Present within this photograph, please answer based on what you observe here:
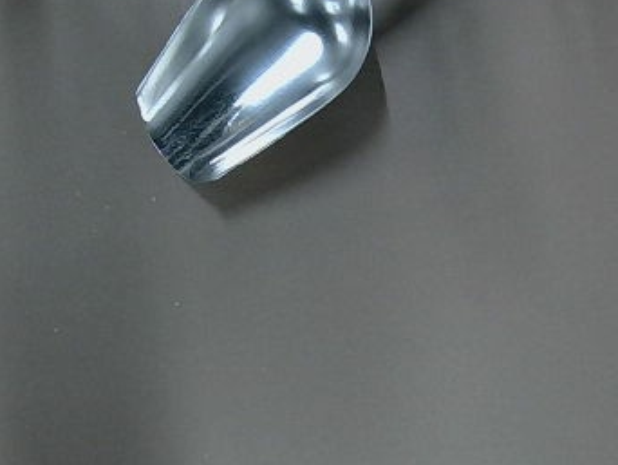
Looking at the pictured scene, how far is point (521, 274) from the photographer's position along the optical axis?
0.466 meters

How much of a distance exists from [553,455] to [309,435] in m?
0.135

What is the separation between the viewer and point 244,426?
18.10 inches

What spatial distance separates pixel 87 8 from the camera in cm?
51.1

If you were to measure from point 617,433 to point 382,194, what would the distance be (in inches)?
7.33

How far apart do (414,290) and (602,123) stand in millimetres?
145

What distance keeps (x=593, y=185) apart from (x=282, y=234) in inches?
7.05

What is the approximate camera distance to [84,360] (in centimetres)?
47.2

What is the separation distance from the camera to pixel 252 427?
0.459 meters

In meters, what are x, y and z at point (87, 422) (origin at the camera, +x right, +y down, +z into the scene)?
(-0.123, 0.106, 0.466)

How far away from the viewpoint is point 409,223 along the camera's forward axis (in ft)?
1.558

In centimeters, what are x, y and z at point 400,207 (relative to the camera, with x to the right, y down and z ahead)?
(5.2, -1.4, 47.7)

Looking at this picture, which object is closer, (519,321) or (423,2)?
(519,321)

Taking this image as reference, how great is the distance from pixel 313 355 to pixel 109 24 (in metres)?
0.229

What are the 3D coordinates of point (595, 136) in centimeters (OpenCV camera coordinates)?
(16.4, -5.5, 47.7)

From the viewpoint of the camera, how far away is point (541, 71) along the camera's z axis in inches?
19.16

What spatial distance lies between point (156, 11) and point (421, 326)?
0.242 m

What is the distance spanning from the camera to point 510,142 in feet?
1.575

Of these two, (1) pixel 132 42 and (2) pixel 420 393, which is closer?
(2) pixel 420 393

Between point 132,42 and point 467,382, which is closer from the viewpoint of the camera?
point 467,382

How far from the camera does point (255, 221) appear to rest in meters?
0.481
